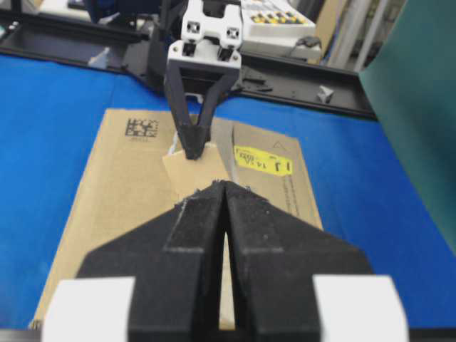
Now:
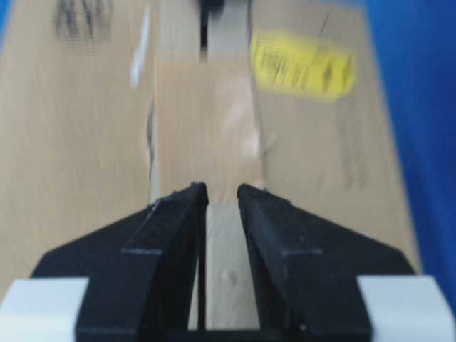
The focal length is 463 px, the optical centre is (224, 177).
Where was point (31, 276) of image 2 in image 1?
on the gripper
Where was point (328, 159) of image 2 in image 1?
[277, 201]
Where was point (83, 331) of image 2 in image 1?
on the gripper
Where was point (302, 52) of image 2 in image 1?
[264, 152]
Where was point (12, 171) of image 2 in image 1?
[101, 190]
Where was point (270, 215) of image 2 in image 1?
on the gripper
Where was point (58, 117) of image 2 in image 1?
[126, 169]
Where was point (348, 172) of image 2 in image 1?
[289, 208]
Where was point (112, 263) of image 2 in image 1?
on the gripper
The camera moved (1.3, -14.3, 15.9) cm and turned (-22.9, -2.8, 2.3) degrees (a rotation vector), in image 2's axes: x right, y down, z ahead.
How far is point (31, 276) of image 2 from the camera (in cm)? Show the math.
Same point in image 1: it moves with the camera, so can't triangulate
Estimated depth: about 8.8 cm
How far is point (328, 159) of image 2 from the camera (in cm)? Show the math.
Same point in image 1: (277, 201)
Lens distortion: small
Corrected for the turn = (277, 201) rotated by (22.9, 2.8, -2.3) degrees = (302, 6)
Shift in y = 6 - 159 = -153 px
Pixels from centre = 6 - 177 = -171 px
Depth = (focal length * move down - pixels from centre * move ahead) / shift = (463 * (-14.3) - (-171) * 15.9) / (-153) = (-6620.9 - (-2718.9)) / (-153) = -3902 / (-153) = 25.5 cm
